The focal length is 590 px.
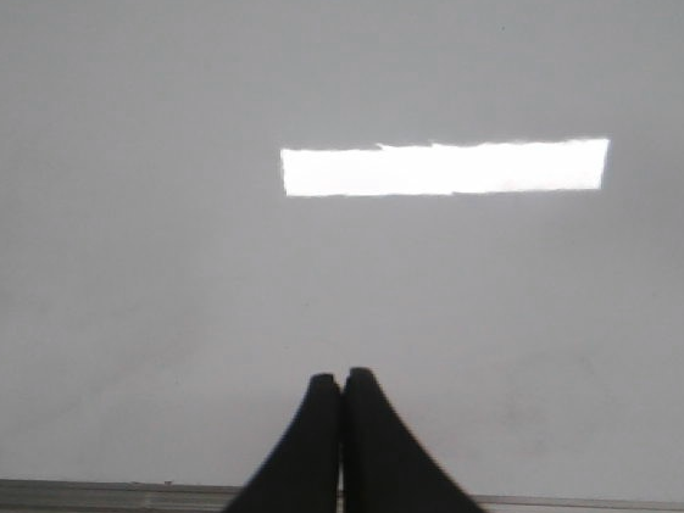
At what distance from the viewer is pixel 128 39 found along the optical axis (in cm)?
32.0

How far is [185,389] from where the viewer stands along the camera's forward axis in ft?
0.865

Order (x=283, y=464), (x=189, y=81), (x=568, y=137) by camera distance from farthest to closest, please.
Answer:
(x=189, y=81) → (x=568, y=137) → (x=283, y=464)

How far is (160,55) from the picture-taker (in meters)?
0.316

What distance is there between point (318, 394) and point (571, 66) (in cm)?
25.6

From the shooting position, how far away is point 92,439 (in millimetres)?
260

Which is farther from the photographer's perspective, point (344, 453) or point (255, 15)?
point (255, 15)

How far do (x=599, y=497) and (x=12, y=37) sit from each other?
0.364m

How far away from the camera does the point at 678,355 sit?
0.253 meters

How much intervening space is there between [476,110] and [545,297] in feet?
0.322

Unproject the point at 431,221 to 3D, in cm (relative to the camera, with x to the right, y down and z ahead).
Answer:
(4.2, -1.7, 27.8)

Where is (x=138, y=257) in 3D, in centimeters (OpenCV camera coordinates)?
(-9.6, 0.1, 28.4)

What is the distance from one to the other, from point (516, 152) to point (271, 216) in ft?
0.398

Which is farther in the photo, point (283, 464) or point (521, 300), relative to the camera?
point (521, 300)

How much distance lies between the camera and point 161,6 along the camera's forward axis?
12.80 inches

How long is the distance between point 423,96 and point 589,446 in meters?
0.177

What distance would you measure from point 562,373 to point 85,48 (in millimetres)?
288

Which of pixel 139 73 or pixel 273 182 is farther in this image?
pixel 139 73

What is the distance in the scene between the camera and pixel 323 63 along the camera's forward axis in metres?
0.308

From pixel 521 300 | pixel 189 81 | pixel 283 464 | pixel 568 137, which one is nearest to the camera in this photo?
pixel 283 464

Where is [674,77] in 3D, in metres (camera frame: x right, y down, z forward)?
(0.162, -0.087, 0.292)

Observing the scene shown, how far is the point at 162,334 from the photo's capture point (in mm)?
272

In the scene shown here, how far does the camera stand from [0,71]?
32.0 centimetres
